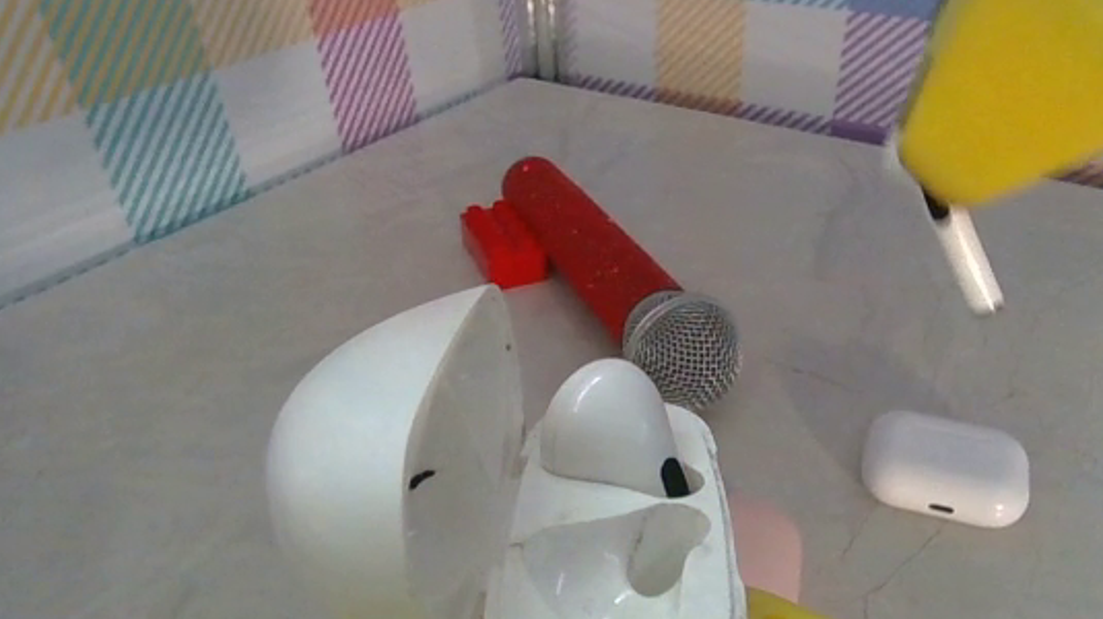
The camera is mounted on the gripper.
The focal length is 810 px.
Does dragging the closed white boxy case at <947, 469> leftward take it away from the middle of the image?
no
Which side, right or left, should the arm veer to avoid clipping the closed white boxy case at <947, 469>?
left
